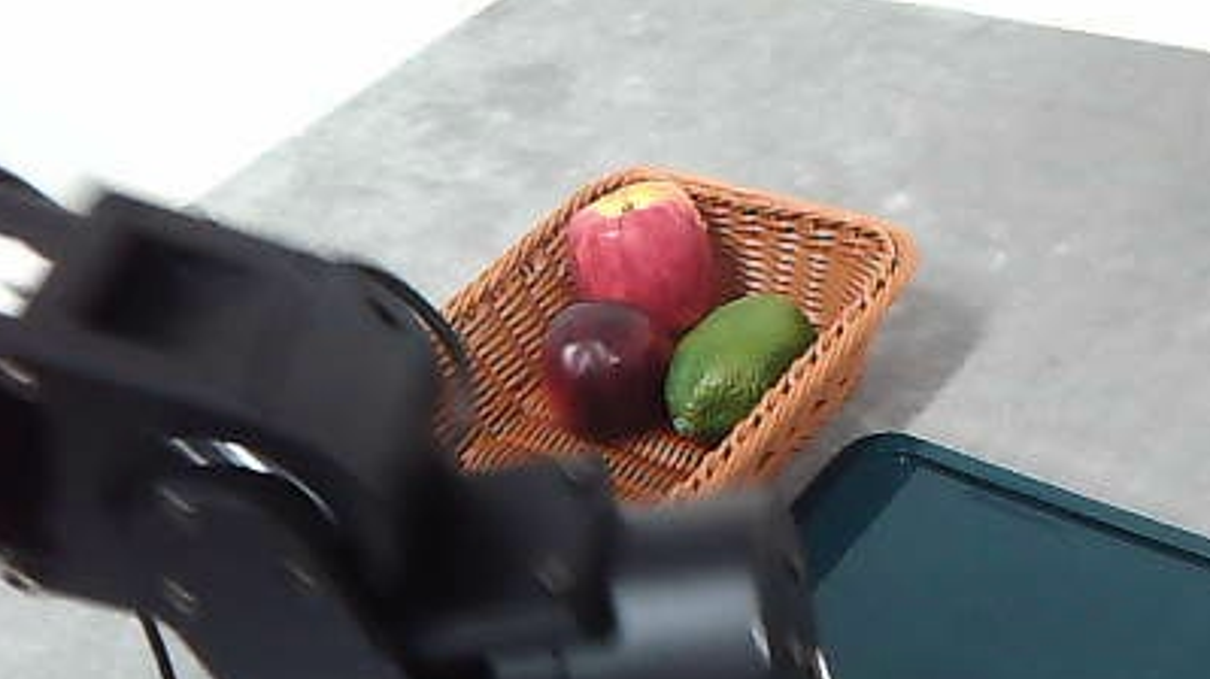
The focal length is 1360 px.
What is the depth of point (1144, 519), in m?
0.557
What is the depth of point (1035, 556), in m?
0.556
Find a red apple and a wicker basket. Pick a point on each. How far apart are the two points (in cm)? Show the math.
Red apple: at (635, 244), depth ≈ 63.8 cm
Wicker basket: at (844, 262), depth ≈ 64.1 cm
Gap in the image plane ≈ 9.8 cm
Depth gap = 64.1 − 63.8 = 0.3 cm
Straight-line distance = √(gap in the image plane² + depth gap²) = √(9.8² + 0.3²) = 9.8 cm
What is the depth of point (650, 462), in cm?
62.3
